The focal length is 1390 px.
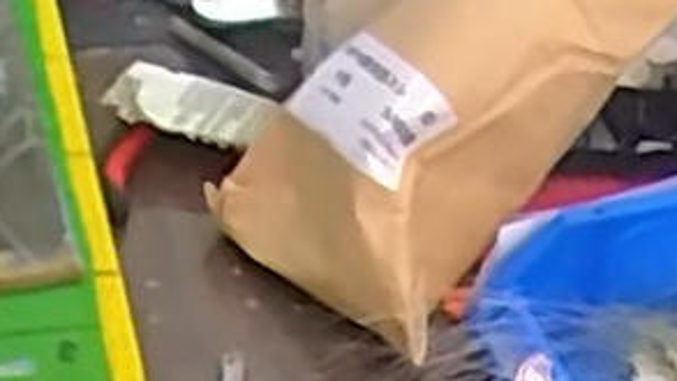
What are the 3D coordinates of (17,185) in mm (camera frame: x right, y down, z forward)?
(-146, -2, 663)

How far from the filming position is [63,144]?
2.291ft

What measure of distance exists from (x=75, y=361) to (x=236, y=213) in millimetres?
110

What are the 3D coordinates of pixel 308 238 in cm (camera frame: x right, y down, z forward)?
(-1.3, 2.2, 62.9)

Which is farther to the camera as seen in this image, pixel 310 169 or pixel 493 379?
pixel 310 169

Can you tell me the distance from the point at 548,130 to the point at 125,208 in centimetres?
20.8

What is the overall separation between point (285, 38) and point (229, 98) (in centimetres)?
5.9

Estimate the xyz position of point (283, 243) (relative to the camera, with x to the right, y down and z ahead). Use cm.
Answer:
(-2.5, 2.4, 64.0)

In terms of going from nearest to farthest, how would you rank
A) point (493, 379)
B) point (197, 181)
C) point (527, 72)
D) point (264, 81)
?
point (493, 379) < point (527, 72) < point (197, 181) < point (264, 81)

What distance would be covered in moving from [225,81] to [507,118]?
20.2 cm

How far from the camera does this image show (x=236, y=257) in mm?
667

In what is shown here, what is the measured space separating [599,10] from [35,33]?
12.04 inches

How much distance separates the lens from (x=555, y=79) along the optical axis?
62.8 centimetres

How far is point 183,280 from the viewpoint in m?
0.666

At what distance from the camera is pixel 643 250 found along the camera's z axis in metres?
0.618

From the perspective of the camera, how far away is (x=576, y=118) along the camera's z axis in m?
0.637

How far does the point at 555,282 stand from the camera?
23.91 inches

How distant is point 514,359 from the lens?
1.891 ft

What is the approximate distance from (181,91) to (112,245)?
0.130m

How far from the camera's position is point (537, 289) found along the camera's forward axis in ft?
1.979

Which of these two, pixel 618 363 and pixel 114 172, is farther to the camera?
pixel 114 172

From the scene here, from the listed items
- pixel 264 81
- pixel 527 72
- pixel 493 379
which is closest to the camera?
pixel 493 379

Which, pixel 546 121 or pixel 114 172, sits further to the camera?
pixel 114 172
